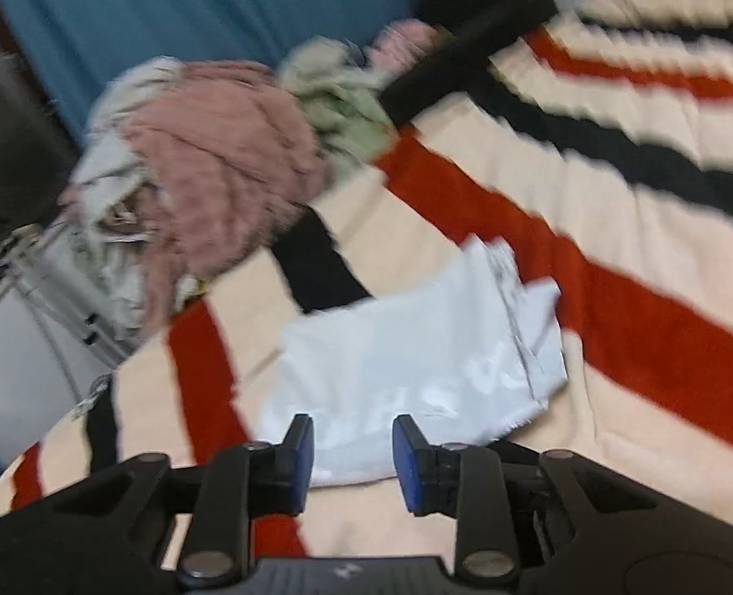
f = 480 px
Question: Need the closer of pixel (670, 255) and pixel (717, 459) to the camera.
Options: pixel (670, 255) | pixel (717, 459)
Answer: pixel (717, 459)

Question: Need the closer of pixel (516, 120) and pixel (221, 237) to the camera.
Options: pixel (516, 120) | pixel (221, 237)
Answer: pixel (516, 120)

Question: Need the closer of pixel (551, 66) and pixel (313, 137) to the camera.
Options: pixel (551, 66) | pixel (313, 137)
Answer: pixel (551, 66)

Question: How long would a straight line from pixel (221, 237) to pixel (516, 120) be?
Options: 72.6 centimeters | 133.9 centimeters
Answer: 72.6 centimeters

